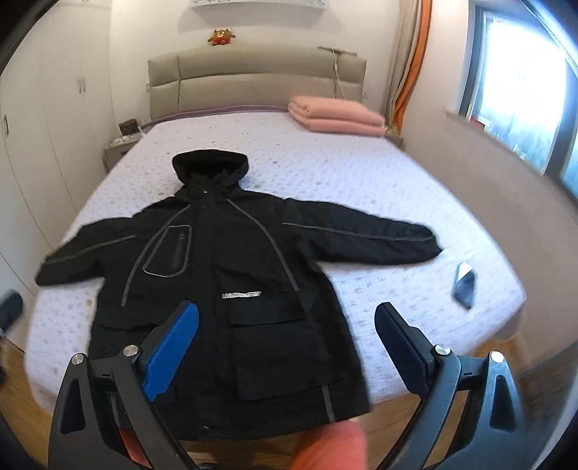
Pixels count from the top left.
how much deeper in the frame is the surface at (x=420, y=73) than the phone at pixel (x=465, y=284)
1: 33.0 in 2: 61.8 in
1
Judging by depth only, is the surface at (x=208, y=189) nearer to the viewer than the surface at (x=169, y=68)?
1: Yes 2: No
1
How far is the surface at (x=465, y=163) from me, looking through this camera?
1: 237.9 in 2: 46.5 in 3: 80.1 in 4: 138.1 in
2
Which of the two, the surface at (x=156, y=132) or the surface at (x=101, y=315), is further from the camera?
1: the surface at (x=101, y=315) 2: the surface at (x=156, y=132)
2
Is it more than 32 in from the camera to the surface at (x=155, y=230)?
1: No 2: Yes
1
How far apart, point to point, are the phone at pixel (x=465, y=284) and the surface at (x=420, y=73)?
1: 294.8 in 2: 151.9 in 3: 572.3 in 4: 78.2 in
4
